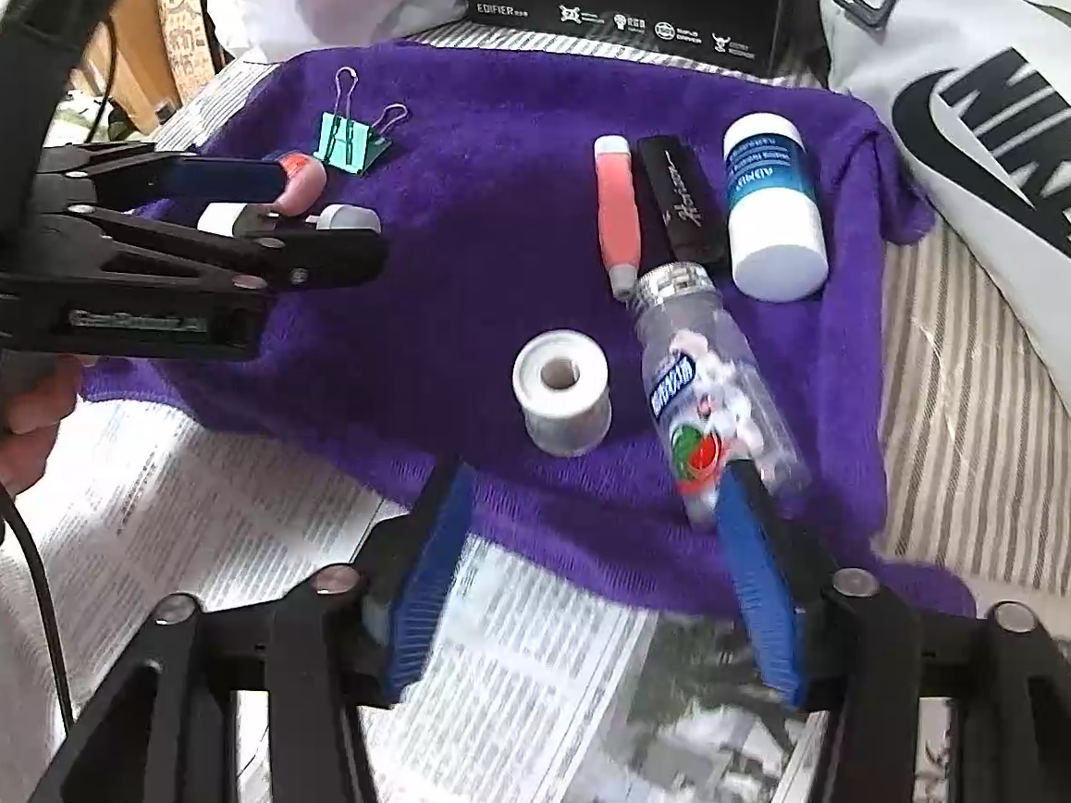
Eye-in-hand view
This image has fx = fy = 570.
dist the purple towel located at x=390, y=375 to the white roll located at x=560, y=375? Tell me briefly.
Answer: Approximately 7.3 cm.
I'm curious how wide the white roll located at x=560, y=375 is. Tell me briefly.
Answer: 2.6 cm, roughly.
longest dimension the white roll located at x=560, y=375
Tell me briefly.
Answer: 4.0 cm or so.
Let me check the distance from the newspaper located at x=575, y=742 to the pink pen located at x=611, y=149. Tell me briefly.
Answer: Roughly 23.2 cm in a straight line.
